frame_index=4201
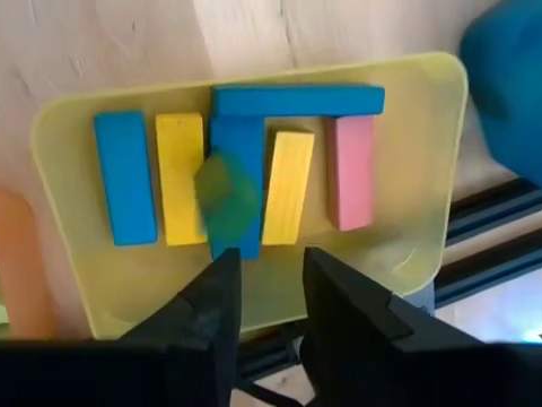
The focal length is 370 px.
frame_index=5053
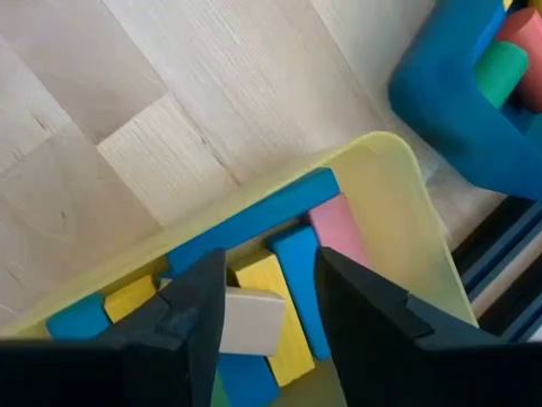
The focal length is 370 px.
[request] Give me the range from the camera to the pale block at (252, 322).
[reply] 18.1cm
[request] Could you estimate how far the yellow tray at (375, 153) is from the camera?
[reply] 16.4cm
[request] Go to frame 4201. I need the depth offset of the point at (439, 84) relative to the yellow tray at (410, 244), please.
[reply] -4.6cm
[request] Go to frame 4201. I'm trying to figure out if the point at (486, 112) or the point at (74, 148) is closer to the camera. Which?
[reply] the point at (74, 148)
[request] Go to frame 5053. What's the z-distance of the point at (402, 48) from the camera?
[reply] 23.0cm
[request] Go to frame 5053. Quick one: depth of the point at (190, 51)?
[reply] 18.5cm
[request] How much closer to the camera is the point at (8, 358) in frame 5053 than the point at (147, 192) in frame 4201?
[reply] 16.7cm
